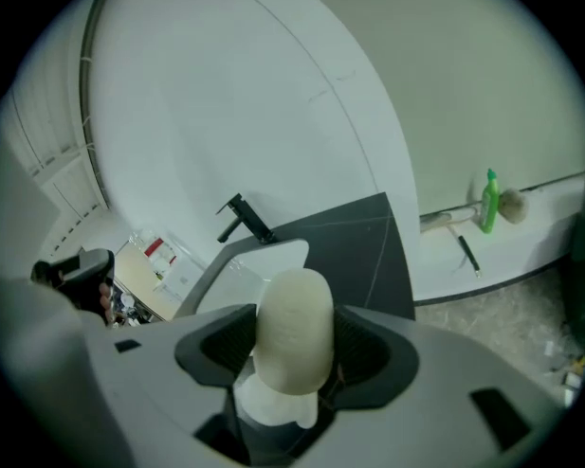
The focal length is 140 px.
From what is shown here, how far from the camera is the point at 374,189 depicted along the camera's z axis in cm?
31.3

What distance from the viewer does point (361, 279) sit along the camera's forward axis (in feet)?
0.616

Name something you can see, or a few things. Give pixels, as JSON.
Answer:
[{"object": "dish", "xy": [269, 406]}]

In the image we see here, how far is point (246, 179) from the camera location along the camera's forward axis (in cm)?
42.2

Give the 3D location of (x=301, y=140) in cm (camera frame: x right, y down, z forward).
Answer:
(2.1, -21.6, 29.7)

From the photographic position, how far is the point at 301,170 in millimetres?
348

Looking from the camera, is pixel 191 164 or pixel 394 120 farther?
pixel 191 164

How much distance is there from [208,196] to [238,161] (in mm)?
244

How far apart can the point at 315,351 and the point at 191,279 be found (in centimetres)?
134.8

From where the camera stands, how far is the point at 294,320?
3.01 inches

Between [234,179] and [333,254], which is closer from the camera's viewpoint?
[333,254]

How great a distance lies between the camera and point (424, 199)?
16.50 inches

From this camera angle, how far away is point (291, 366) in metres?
0.068

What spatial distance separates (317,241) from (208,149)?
0.439 meters

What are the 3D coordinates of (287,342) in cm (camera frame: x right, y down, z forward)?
(-0.3, 6.4, 7.3)

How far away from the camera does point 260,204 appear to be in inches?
18.54

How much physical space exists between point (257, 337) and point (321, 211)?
1.211 ft

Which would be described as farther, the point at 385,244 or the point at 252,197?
the point at 252,197
